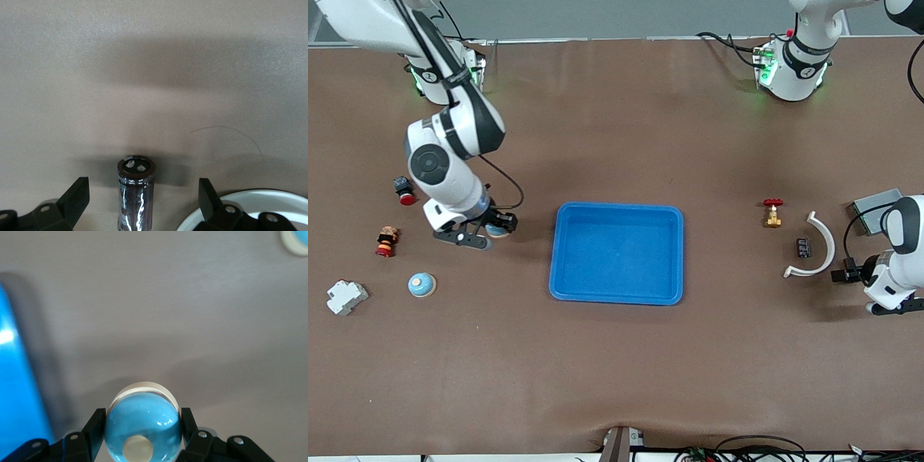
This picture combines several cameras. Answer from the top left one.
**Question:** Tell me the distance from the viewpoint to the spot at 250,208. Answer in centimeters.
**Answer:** roughly 14.6 cm

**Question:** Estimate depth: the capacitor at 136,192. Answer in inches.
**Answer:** roughly 5.2 in

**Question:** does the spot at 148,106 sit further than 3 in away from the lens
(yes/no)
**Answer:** yes

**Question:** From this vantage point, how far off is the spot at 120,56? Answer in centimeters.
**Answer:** roughly 13.0 cm

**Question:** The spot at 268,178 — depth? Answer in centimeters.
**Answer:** roughly 15.9 cm

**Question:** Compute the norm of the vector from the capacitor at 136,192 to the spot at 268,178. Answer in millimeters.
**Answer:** roughly 113 mm

